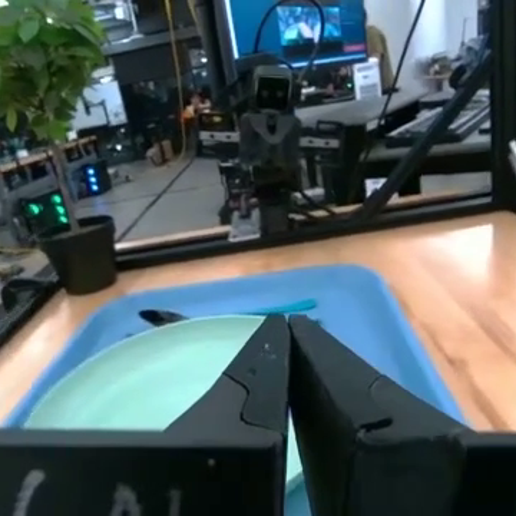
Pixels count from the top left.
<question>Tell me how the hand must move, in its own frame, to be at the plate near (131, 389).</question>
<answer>11.2 cm to the left / 19.8 cm down / 26.1 cm forward</answer>
